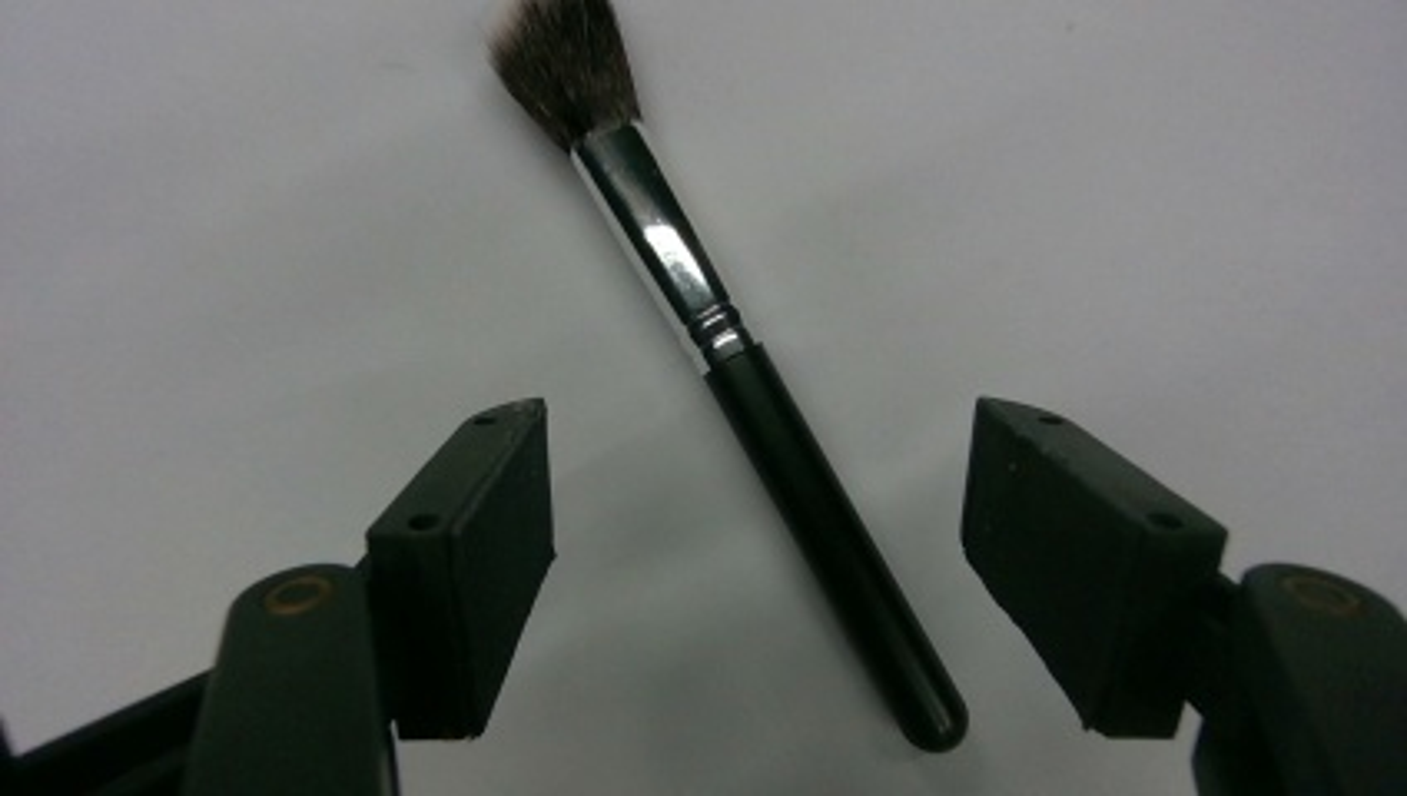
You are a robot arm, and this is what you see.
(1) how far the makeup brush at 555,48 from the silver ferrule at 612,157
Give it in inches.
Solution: roughly 0.9 in
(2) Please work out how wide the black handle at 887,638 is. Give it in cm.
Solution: roughly 1.0 cm
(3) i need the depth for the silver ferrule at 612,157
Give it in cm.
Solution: roughly 12.8 cm
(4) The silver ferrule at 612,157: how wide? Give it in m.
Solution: roughly 0.011 m
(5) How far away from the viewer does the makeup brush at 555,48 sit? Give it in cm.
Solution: roughly 13.0 cm
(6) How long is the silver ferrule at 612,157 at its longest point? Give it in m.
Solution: roughly 0.046 m
